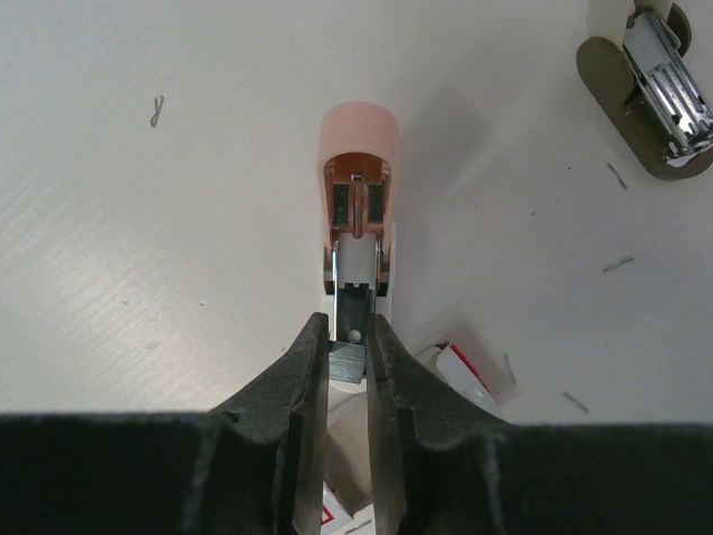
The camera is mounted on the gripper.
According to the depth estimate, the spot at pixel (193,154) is 19 centimetres from the camera.
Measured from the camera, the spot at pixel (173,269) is 19 centimetres away.
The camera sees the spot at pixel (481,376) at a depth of 19 centimetres.
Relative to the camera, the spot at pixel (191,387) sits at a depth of 19 centimetres.
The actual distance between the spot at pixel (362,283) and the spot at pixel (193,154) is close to 9 centimetres.
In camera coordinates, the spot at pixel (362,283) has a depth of 17 centimetres.
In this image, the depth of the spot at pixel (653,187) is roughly 19 centimetres.
